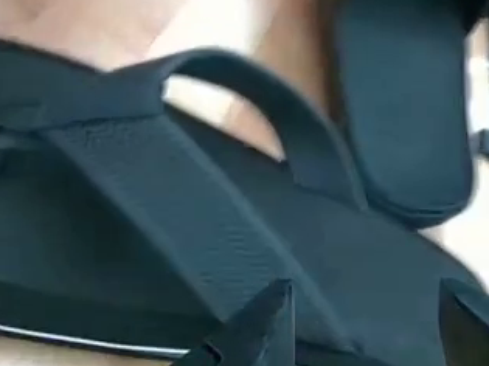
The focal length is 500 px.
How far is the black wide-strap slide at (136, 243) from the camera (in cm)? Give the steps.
Real span ≈ 9.8 cm
Edges: (115, 351), (173, 56)
Apparent span = √((173 - 115)² + (351 - 56)²) = 301 px
Depth = focal length · real span / apparent span = 500 · 9.8 / 301 = 16.3 cm
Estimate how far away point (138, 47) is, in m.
0.246
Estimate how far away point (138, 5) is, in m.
0.263
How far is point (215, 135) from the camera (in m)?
0.219
